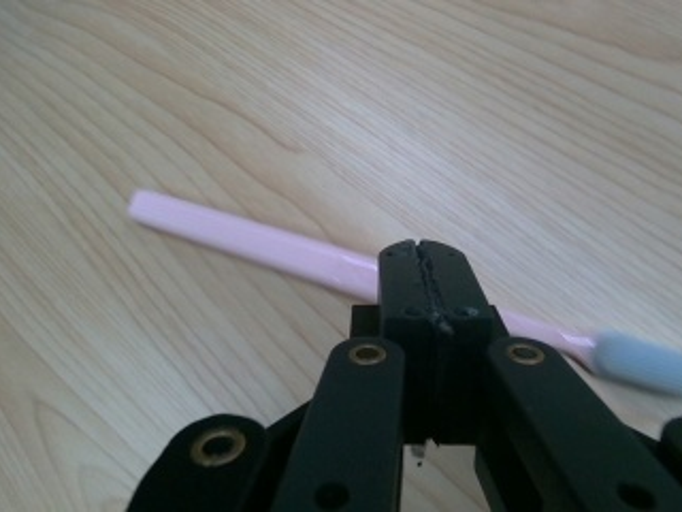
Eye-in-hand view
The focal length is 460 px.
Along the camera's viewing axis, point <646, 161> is 12.8 cm out.
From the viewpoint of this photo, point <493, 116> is 14.5 cm away.
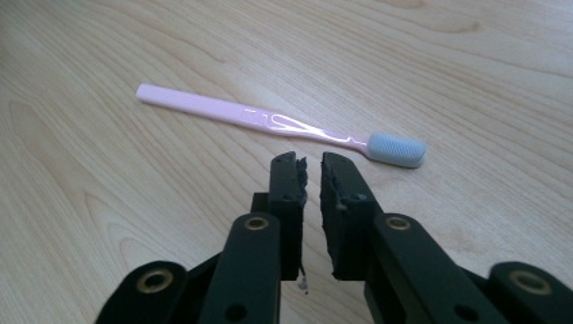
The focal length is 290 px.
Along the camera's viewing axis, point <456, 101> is 15.3 cm out.
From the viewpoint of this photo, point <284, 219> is 7.5 cm away.
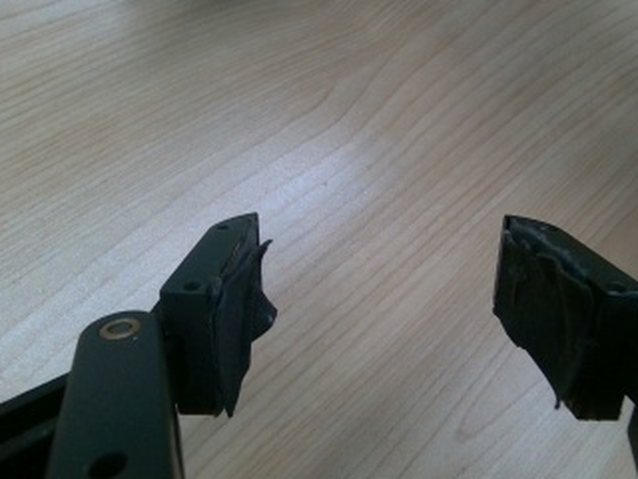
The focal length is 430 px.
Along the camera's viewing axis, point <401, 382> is 14.8 cm out.
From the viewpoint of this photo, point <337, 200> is 16.1 cm away.
